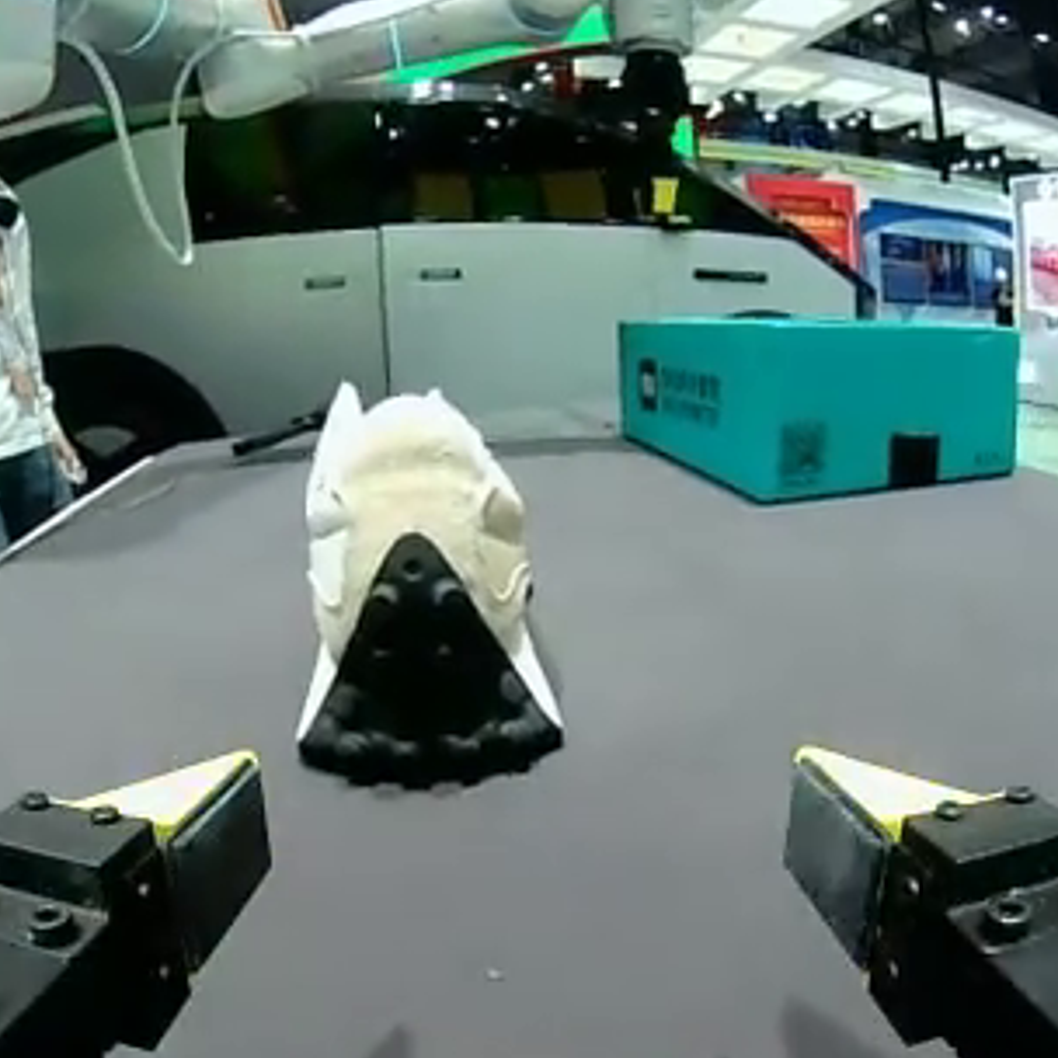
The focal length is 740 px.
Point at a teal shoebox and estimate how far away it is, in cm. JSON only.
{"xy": [795, 412], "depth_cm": 54.1}
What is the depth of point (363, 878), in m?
0.186
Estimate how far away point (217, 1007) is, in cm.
13.4
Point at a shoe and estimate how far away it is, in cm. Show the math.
Pixel: (429, 690)
Edge pixels: (429, 785), (441, 396)
Span in pixels = sqrt((441 - 429)^2 + (785 - 396)^2) = 389 px
Actual span: about 12.8 cm
Depth = focal length * actual span / span in pixels = 740 * 12.8 / 389 = 24.3 cm
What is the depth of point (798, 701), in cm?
26.8
